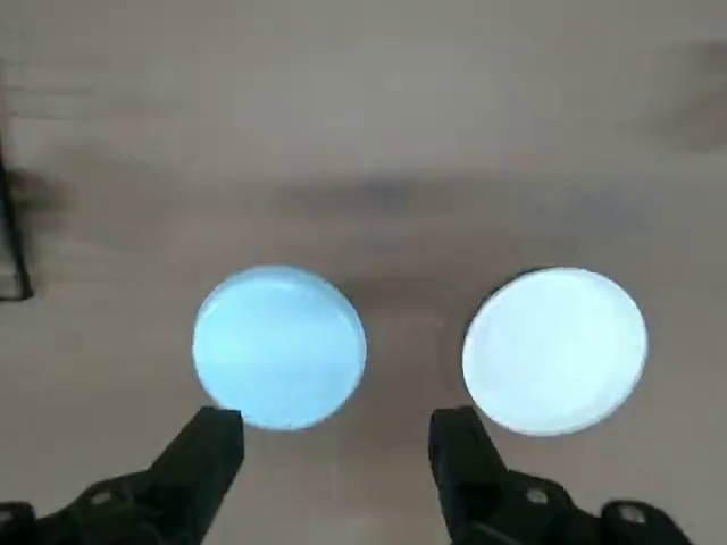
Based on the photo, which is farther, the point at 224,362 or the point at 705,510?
the point at 705,510

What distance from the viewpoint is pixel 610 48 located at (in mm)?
383

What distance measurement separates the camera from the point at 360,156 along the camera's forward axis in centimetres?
41.1

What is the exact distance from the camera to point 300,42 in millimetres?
384

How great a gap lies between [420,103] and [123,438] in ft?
1.59

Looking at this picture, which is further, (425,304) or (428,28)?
(425,304)

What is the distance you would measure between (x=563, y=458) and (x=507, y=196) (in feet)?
1.02

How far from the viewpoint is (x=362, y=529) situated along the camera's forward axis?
535mm

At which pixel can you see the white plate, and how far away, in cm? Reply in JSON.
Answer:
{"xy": [556, 350], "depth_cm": 45.3}

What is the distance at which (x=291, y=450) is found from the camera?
19.78 inches

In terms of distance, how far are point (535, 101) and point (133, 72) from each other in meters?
0.36

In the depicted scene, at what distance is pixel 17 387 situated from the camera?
483 millimetres

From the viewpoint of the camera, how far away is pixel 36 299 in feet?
1.49

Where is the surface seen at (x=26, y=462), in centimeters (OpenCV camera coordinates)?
(-39.8, 21.7, 51.1)

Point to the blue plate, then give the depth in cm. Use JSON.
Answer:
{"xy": [280, 348], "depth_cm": 42.0}

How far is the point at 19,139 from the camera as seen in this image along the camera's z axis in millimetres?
409

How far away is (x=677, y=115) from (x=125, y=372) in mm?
609

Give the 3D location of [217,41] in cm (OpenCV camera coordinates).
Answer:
(-13.2, -20.8, 38.4)

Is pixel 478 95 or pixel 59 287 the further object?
pixel 59 287
